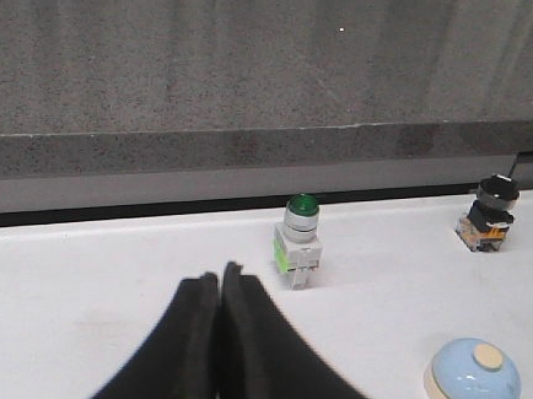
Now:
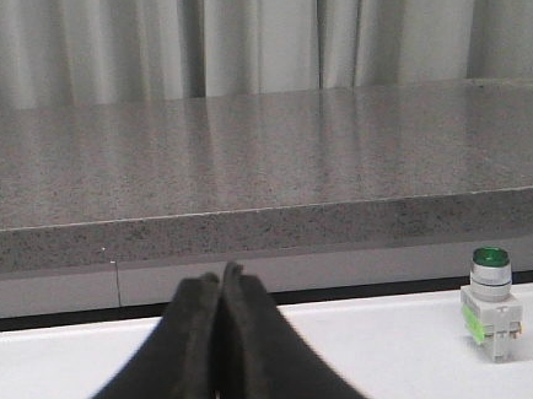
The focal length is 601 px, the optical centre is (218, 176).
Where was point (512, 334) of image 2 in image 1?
[311, 268]
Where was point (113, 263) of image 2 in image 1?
out of view
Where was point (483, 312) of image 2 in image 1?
[289, 252]
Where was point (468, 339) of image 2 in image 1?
[274, 264]
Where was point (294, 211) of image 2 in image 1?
[130, 137]
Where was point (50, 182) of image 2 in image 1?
out of view
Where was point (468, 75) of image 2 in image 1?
out of view
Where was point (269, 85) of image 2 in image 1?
out of view
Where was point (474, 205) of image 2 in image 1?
[301, 139]
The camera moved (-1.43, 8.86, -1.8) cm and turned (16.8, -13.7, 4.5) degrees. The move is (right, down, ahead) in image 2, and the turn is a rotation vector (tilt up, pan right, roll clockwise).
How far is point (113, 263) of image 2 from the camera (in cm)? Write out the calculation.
Same point in image 1: out of view, so can't triangulate
Depth by eye ≈ 52.6 cm
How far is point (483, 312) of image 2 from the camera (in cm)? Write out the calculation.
Same point in image 1: (289, 252)
Lens distortion: small
Without the rotation = (289, 252) rotated by (-16.8, 13.7, -4.5) degrees = (471, 443)
Disparity in y = 443 - 312 = 131 px
Pixels from centre = 443 - 176 = 267 px
Depth = (focal length * move down - pixels from centre * move ahead) / disparity = (601 * 8.86 - 267 * (-1.8)) / 131 = (5324.86 - (-480.6)) / 131 = 5805.46 / 131 = 44.3 cm
